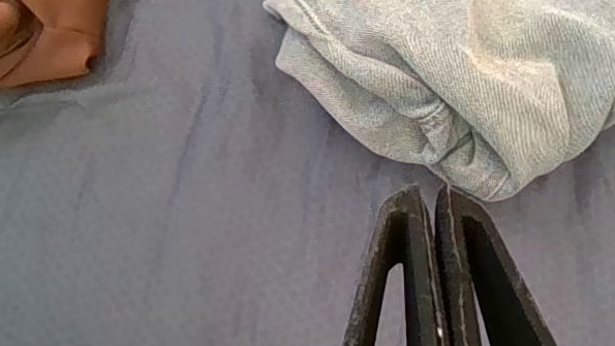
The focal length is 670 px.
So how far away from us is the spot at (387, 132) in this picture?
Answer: approx. 365 mm
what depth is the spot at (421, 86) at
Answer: approx. 341 mm
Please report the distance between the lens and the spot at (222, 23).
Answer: approx. 444 mm
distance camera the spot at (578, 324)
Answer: approx. 328 mm
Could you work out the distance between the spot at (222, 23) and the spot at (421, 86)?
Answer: approx. 161 mm
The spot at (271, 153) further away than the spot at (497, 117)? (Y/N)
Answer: Y
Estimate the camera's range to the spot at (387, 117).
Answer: approx. 362 mm
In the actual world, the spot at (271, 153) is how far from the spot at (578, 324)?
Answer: approx. 193 mm
